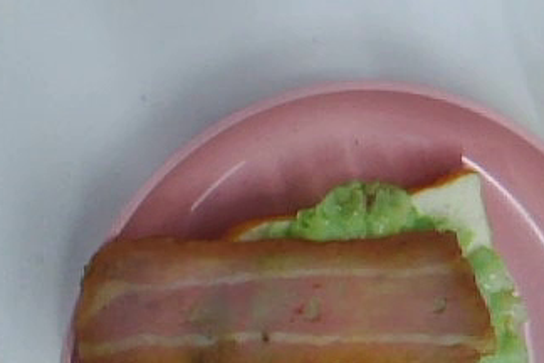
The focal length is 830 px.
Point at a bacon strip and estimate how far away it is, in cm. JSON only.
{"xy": [200, 313], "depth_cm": 25.7}
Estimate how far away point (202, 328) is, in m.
0.257
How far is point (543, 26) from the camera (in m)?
0.333
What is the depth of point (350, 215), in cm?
27.6
